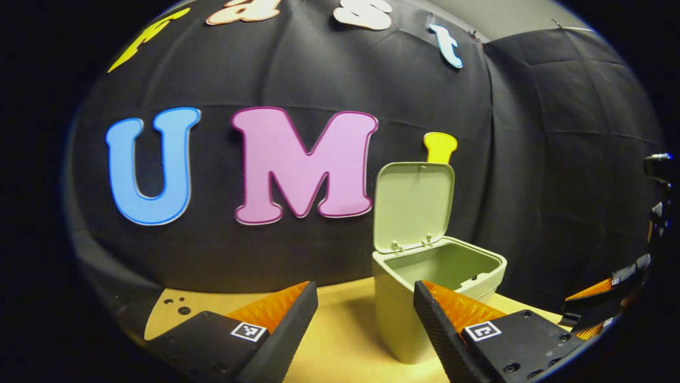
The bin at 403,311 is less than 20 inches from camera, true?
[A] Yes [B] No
A
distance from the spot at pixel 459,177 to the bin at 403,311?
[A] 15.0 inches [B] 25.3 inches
B
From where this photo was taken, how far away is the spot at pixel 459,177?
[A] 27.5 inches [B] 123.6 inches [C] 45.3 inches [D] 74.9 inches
A
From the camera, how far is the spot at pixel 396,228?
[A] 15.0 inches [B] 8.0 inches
A
